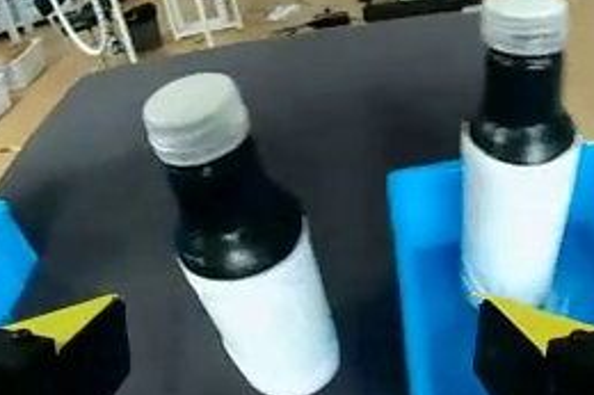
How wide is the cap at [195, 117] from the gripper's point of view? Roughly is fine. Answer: About 4 cm, judging by the image.
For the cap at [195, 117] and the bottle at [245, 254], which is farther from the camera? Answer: The bottle, by depth.
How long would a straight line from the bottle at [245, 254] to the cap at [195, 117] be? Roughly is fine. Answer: roughly 6 cm
